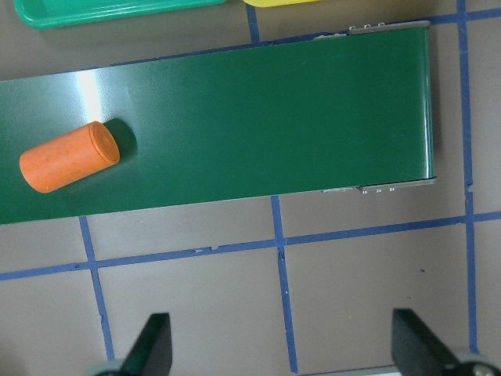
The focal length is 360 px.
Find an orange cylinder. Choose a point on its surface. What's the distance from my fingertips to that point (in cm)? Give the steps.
Where the fingertips would meet: at (278, 319), depth: about 16.0 cm
Orange cylinder: at (86, 150), depth: about 35.5 cm
Forward = object depth - fingertip depth = 35.5 - 16.0 = 19.5 cm
Right of the fingertips: about -17.3 cm
Down from the fingertips: about -9.4 cm
Total distance = sqrt(forward^2 + right^2 + down^2) = sqrt(19.5^2 + (-17.3)^2 + (-9.4)^2) = 27.7 cm
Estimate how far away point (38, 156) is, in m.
0.359
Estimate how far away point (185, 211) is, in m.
0.460
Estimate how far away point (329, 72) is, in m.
0.362
